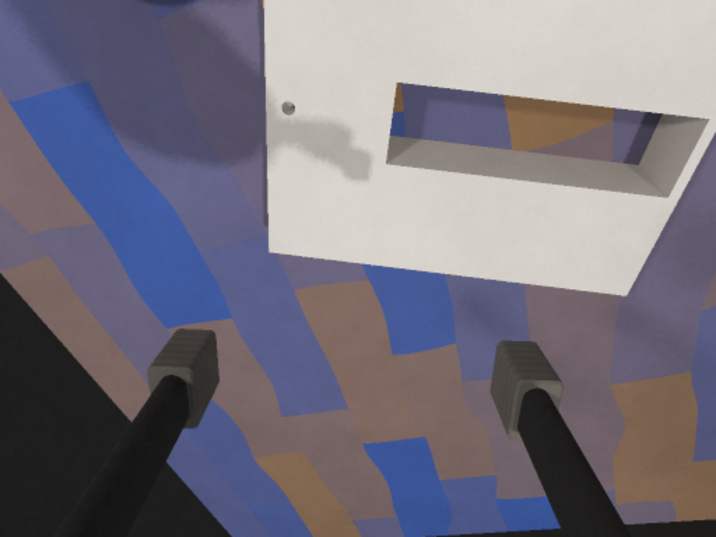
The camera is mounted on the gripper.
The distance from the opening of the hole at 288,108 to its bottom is 0.01 m.
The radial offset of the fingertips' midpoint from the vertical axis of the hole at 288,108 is 0.05 m.
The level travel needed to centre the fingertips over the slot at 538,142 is 0.07 m.
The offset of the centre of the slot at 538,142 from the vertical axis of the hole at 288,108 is 0.12 m.
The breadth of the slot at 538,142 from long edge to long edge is 0.04 m.
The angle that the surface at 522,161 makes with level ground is 90°.
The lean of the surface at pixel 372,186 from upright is 90°.
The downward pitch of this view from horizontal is 53°.
